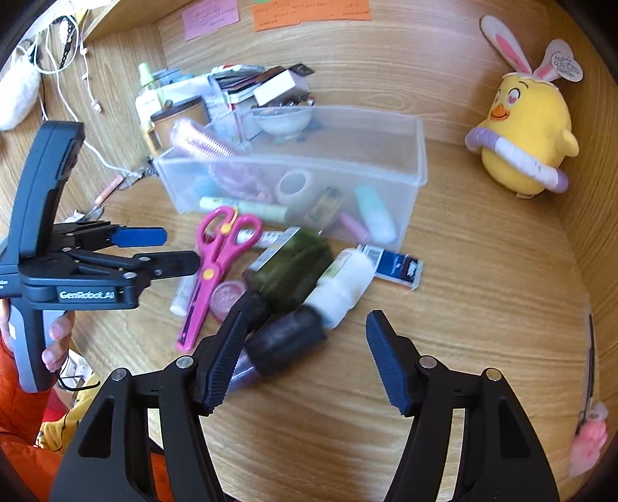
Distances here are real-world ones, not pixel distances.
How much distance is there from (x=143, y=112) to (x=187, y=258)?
0.368m

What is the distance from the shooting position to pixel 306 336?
0.417 feet

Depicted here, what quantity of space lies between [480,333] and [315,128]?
29.0 centimetres

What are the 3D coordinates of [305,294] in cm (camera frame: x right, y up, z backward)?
(0.1, -2.3, -14.5)

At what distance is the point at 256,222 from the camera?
201 mm

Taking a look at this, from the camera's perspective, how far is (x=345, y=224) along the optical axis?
186 millimetres

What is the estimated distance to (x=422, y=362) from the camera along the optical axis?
7.2 cm

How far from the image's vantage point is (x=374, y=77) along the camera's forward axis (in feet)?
0.987

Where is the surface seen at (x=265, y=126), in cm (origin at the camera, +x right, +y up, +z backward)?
(-5.6, 18.8, -30.4)

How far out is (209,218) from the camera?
0.211 meters

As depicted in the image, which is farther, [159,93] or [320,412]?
[159,93]

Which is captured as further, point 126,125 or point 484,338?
point 126,125

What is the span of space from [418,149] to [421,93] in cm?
24.9

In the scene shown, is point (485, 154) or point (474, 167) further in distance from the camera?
point (474, 167)

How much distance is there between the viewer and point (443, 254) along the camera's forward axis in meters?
0.182

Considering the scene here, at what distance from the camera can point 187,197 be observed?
241mm

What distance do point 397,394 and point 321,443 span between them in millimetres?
72

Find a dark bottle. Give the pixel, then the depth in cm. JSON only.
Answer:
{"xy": [286, 340], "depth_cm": 12.5}
